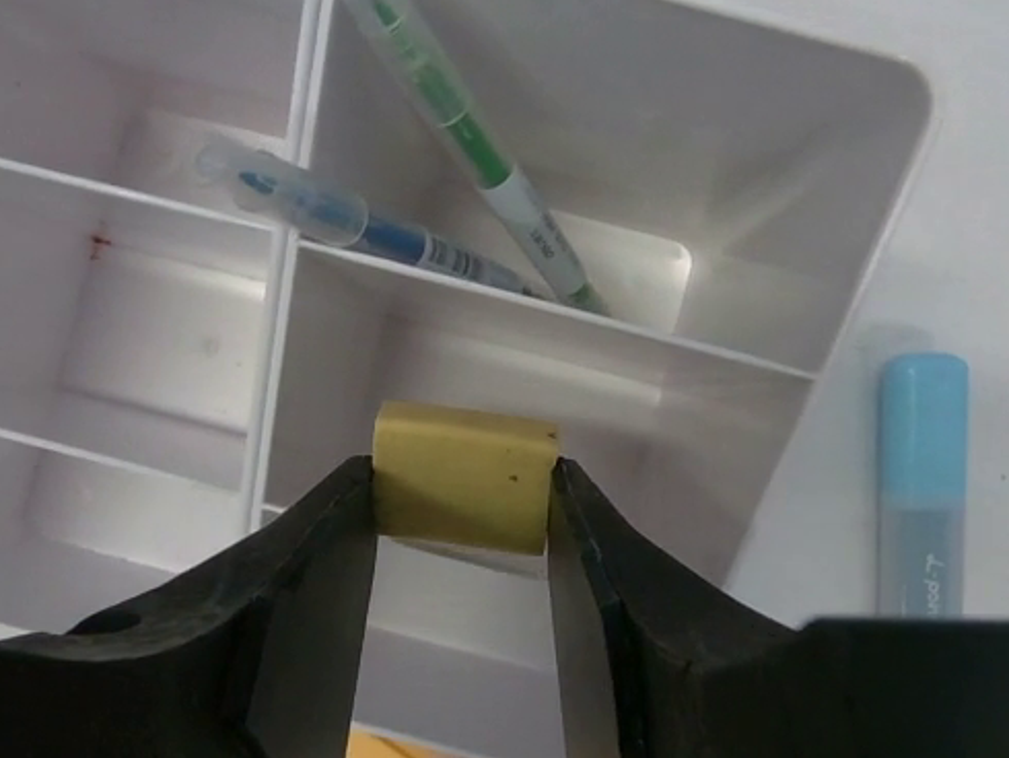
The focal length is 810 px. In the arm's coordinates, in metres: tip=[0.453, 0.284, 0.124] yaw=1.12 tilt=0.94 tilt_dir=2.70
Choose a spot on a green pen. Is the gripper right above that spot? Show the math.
Green pen: pixel (379, 3)
Where the gripper would land: (459, 481)
Offset right in the picture ≈ -0.011 m
Offset up in the picture ≈ 0.075 m
Picture right, in the arm's axes = (cos(yaw), sin(yaw)) = (cos(1.12), sin(1.12)) = (0.436, 0.900)
Picture up, in the arm's axes = (-sin(yaw), cos(yaw)) = (-0.900, 0.436)
Move = offset right · picture right + offset up · picture up = -0.011 · (0.436, 0.900) + 0.075 · (-0.900, 0.436) = (-0.072, 0.023) m
Target = tip + move = (0.453, 0.284) + (-0.072, 0.023) = (0.381, 0.307) m
Distance to move = √((-0.072)² + 0.023²) = 0.076 m
Lined up (within 0.02 m)? 0.076 ≥ 0.02, so no
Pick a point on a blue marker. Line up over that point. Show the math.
Blue marker: pixel (923, 388)
Where the gripper would land: (459, 481)
Offset right in the picture ≈ 0.130 m
Offset up in the picture ≈ 0.022 m
Picture right, in the arm's axes = (cos(yaw), sin(yaw)) = (cos(1.12), sin(1.12)) = (0.436, 0.900)
Picture up, in the arm's axes = (-sin(yaw), cos(yaw)) = (-0.900, 0.436)
Move = offset right · picture right + offset up · picture up = 0.130 · (0.436, 0.900) + 0.022 · (-0.900, 0.436) = (0.037, 0.127) m
Target = tip + move = (0.453, 0.284) + (0.037, 0.127) = (0.490, 0.411) m
Distance to move = √(0.037² + 0.127²) = 0.132 m
Lined up before moving (within 0.02 m)? 0.132 ≥ 0.02, so no
